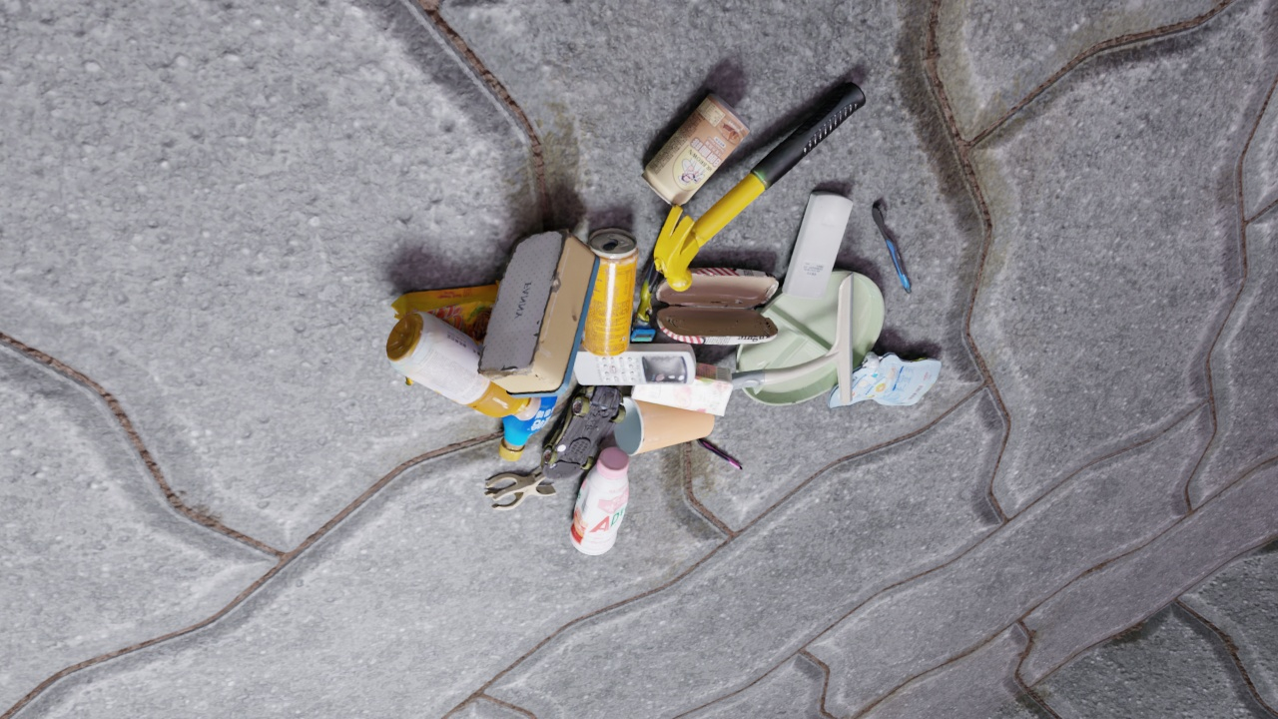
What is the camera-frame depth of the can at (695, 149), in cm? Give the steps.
Edges: (732, 110), (656, 194)
Actual size across the view ~ 12.0 cm
Apparent size = sqrt((732 - 656)**2 + (194 - 110)**2) = 113 px
Focal length ~ 920 px
Depth = focal length * actual size / apparent size = 920 * 12.0 / 113 = 97.7 cm
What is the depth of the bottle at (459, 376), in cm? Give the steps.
Edges: (391, 330), (536, 410)
Actual size across the view ~ 17.8 cm
Apparent size = sqrt((536 - 391)**2 + (410 - 330)**2) = 166 px
Depth = focal length * actual size / apparent size = 920 * 17.8 / 166 = 98.7 cm
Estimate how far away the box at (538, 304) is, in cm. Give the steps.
Edges: (560, 231), (518, 396)
Actual size across the view ~ 17.7 cm
Apparent size = sqrt((560 - 518)**2 + (396 - 231)**2) = 170 px
Depth = focal length * actual size / apparent size = 920 * 17.7 / 170 = 95.8 cm
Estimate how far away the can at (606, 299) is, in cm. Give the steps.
Edges: (613, 228), (607, 356)
Actual size across the view ~ 14.7 cm
Apparent size = sqrt((613 - 607)**2 + (356 - 228)**2) = 128 px
Depth = focal length * actual size / apparent size = 920 * 14.7 / 128 = 105.7 cm
